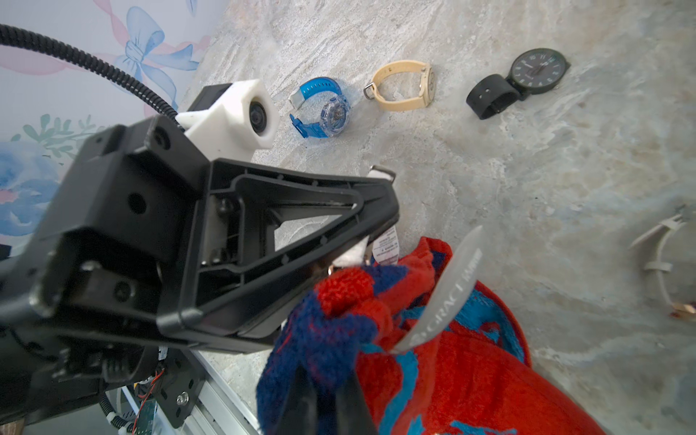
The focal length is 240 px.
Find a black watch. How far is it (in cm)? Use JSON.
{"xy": [540, 67], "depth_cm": 21.3}
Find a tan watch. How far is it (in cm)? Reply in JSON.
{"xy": [397, 67], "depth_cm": 27.5}
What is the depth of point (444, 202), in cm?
23.1
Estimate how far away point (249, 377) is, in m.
0.276
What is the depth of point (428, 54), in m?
0.275
